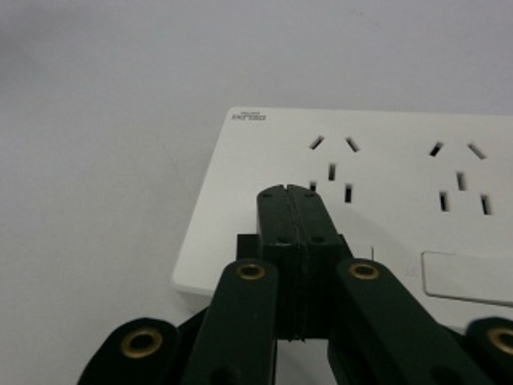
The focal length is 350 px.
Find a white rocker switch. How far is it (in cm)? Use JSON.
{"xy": [480, 278], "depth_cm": 9.9}
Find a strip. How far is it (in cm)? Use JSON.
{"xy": [412, 177], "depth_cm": 12.2}
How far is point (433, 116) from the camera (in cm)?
13.7
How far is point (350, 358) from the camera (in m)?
0.068
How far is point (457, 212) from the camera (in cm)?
11.2
